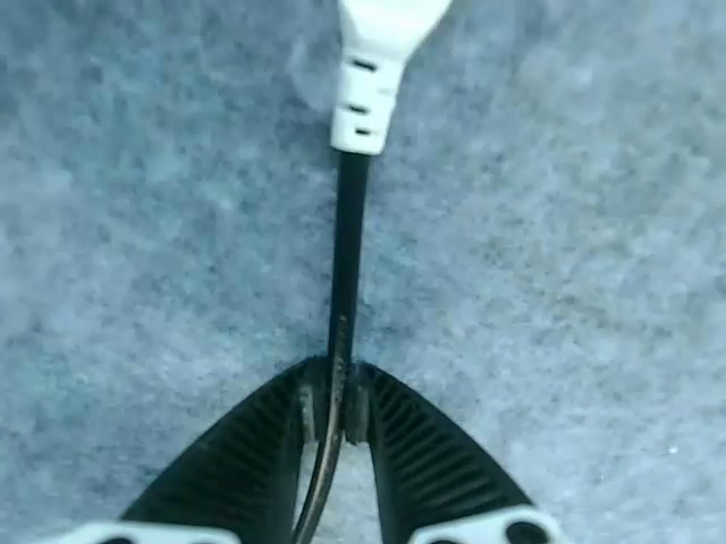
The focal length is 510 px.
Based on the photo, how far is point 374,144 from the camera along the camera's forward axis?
0.110m

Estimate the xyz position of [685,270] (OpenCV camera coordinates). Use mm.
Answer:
(73, -1, 122)

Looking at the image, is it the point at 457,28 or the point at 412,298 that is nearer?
the point at 457,28

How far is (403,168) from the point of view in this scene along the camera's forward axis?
11.4 cm

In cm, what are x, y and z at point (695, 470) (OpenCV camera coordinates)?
(9.2, 5.7, 14.8)

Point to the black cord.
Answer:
(346, 248)

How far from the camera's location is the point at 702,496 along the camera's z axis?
0.152m

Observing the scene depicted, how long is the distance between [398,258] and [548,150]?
0.041m

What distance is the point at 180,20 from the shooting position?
0.344 ft

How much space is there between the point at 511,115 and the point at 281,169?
52 mm

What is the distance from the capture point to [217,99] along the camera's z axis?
11.1cm

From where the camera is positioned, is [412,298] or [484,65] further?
[412,298]

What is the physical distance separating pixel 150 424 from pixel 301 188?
8.5 centimetres

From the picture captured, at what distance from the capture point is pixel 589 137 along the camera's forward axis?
110mm

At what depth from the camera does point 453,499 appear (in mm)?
86

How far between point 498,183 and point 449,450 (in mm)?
58

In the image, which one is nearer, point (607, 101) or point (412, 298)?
point (607, 101)

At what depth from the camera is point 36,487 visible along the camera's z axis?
0.160 metres
